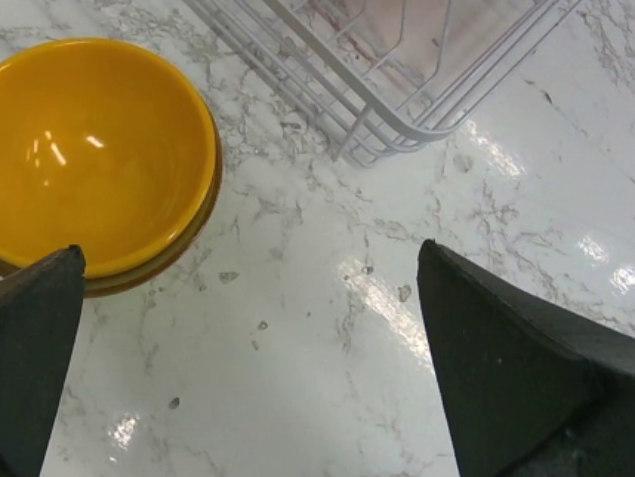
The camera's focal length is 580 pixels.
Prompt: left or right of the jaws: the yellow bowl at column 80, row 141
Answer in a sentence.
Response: With respect to the fingers, the yellow bowl at column 80, row 141 is located on the left.

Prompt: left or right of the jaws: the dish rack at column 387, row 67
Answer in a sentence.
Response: With respect to the fingers, the dish rack at column 387, row 67 is located on the right.

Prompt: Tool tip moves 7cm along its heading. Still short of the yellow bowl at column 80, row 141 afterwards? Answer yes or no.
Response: Yes.

